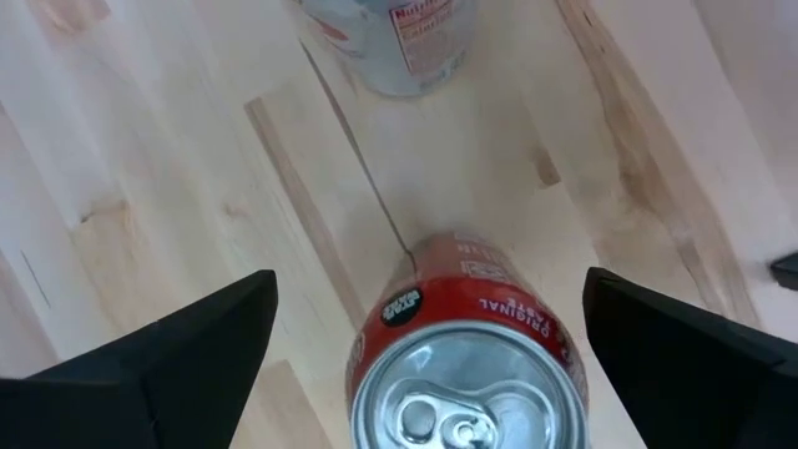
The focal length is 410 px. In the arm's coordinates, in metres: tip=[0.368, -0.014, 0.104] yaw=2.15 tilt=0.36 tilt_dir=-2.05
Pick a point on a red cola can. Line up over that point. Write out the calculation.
Red cola can: pixel (468, 373)
Spot straight below the gripper: (435, 292)
Offset right in the picture ≈ 0.009 m
Offset up in the picture ≈ -0.015 m
Picture right, in the arm's axes = (cos(yaw), sin(yaw)) = (cos(2.15), sin(2.15)) = (-0.547, 0.837)
Picture up, in the arm's axes = (-sin(yaw), cos(yaw)) = (-0.837, -0.547)
Move = offset right * picture right + offset up * picture up = 0.009 * (-0.547, 0.837) + (-0.015) * (-0.837, -0.547) = (0.008, 0.016) m
Goal = tip + move = (0.368, -0.014) + (0.008, 0.016) = (0.376, 0.002) m
Distance to move = sqrt(0.008^2 + 0.016^2) = 0.018 m
Lined up to begin with (within 0.02 m)? 0.018 < 0.02, so yes
